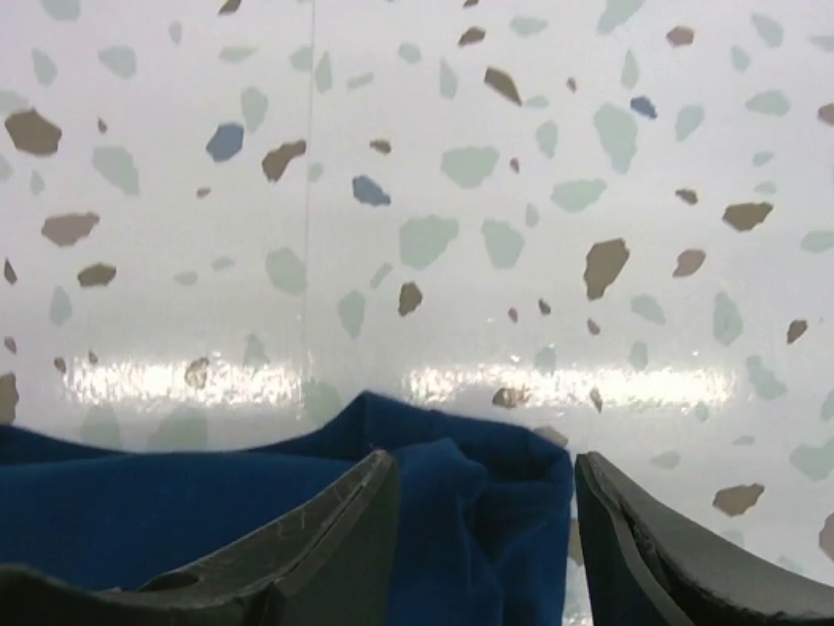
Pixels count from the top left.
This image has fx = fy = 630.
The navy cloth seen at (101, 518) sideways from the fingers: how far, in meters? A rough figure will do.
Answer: 0.12 meters left, approximately.
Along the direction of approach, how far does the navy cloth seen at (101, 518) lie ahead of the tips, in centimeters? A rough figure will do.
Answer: Something like 1 centimeter.
